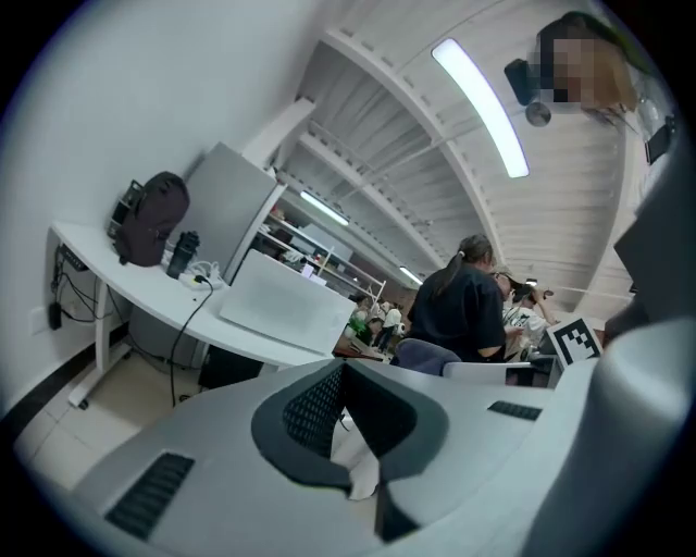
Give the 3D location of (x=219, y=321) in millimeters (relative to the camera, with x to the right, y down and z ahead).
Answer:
(-423, 148, 454)

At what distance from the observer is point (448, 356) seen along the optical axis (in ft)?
0.559

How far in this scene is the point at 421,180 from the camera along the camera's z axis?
2067 millimetres

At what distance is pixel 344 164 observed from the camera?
237.4cm

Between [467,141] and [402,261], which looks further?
[402,261]

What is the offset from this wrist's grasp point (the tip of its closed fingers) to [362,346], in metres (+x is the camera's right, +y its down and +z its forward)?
(0.122, 0.521, 1.176)

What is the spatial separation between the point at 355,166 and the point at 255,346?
2.872 metres

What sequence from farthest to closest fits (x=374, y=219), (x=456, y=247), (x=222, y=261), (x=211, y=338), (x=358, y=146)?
(x=374, y=219)
(x=456, y=247)
(x=358, y=146)
(x=222, y=261)
(x=211, y=338)

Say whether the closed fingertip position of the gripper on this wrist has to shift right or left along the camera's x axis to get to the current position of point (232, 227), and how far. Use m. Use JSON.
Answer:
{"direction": "left", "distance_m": 0.740}

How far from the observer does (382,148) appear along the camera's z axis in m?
1.852

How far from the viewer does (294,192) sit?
12.783 ft

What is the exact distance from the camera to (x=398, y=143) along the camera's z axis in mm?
1670

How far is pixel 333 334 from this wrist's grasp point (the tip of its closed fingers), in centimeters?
58.6

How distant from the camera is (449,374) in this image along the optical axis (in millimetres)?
152

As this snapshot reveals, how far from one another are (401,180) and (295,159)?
2.150 meters

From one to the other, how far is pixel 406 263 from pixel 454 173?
11.727 ft

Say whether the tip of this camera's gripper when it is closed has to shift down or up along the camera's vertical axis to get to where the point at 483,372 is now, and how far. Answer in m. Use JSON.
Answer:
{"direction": "down", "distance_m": 0.047}

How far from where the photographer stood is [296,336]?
59.9cm

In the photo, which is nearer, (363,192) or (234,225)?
(234,225)

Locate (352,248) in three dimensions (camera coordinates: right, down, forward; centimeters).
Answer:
(18.1, -85.1, 488.0)

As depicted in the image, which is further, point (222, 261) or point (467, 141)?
point (467, 141)

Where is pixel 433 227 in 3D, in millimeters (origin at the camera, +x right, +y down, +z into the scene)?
(1723, -977, 2981)

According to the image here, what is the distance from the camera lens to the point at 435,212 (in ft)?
8.353

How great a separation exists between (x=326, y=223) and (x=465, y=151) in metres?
3.587

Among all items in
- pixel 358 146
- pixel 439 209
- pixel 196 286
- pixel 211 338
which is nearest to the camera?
pixel 211 338

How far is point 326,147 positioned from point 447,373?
300.9 cm

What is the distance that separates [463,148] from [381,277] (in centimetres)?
426.8
